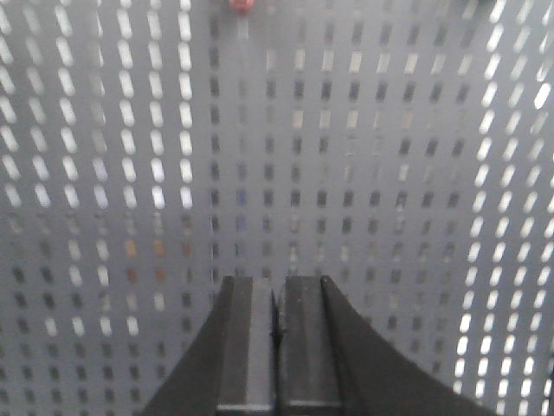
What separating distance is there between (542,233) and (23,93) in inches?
11.57

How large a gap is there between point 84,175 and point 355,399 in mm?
205

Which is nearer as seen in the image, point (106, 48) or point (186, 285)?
point (106, 48)

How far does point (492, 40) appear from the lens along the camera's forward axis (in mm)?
224

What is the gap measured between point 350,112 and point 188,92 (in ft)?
0.288

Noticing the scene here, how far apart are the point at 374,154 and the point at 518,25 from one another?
0.321 feet

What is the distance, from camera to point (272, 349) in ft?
0.283

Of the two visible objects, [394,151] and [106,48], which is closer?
[106,48]

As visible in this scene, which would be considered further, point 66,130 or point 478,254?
point 478,254

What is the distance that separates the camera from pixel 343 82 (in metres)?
0.233

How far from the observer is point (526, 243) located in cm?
25.5

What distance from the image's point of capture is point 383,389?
0.066 metres

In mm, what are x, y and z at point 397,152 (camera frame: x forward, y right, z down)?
(242, 69, -24)

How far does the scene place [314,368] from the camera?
8.1cm

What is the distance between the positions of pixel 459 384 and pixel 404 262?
8.7cm

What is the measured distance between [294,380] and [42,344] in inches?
9.01

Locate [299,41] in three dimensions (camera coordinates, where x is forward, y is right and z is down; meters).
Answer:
(0.226, 0.013, -0.081)

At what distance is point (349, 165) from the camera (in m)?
0.241

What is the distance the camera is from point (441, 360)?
261 mm

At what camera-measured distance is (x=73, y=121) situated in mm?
226

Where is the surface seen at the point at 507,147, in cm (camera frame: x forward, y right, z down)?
(24.4, 13.1, -2.7)
